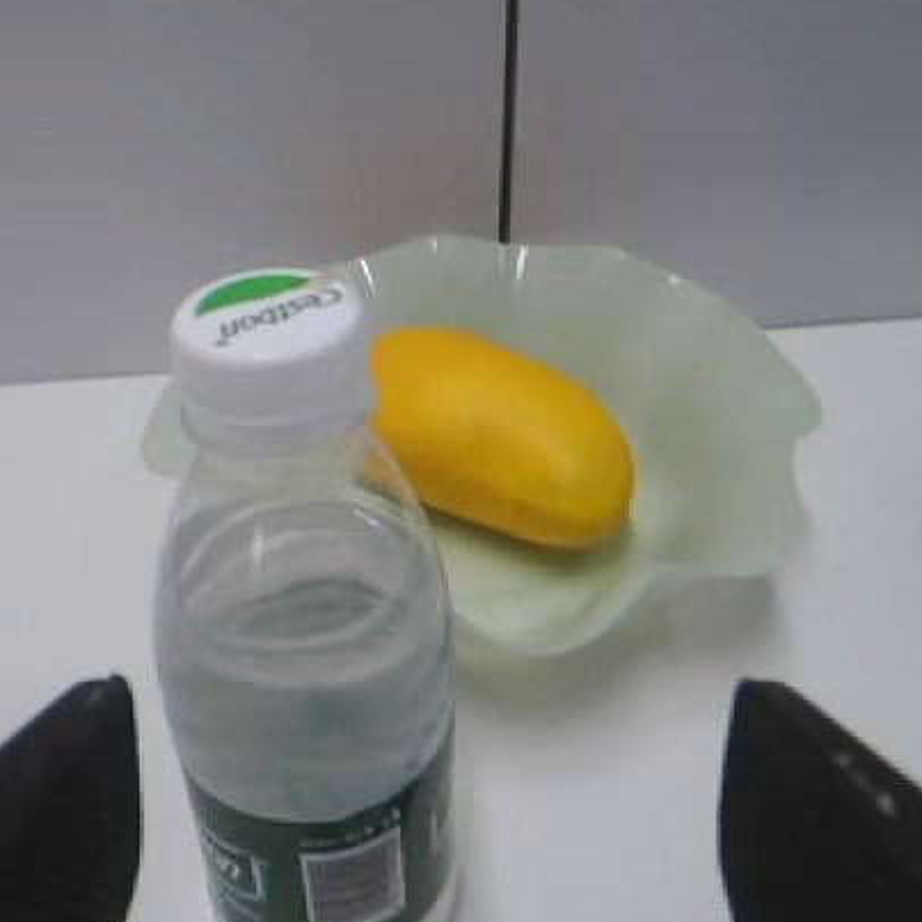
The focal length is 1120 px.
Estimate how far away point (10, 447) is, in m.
0.446
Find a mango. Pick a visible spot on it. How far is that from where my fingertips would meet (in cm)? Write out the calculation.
Where the fingertips would meet: pixel (424, 753), depth ≈ 12.0 cm
Mango: pixel (504, 442), depth ≈ 35.8 cm
Forward = object depth − fingertip depth = 35.8 − 12.0 = 23.8 cm
Right of the fingertips ≈ 3.0 cm
Down from the fingertips ≈ -3.6 cm
Total distance = √(forward² + right² + down²) = √(23.8² + 3.0² + (-3.6)²) = 24.3 cm
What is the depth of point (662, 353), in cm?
40.9
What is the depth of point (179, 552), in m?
0.197
